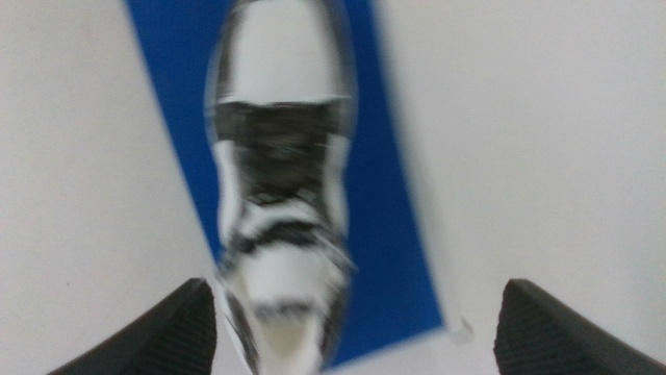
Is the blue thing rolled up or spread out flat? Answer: It is spread out flat.
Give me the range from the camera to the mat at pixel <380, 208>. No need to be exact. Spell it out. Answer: Twenty-three centimetres
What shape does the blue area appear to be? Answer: It looks like a long rectangle with straight edges.
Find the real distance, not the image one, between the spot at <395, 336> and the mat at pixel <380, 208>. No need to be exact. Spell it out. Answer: Seven centimetres
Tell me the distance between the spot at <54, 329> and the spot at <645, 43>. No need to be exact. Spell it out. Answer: Thirty-one centimetres
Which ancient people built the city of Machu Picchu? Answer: The Inca
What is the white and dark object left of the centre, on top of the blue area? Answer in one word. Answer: Shoe
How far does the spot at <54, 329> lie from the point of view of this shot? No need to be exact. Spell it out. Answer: Twenty-two centimetres
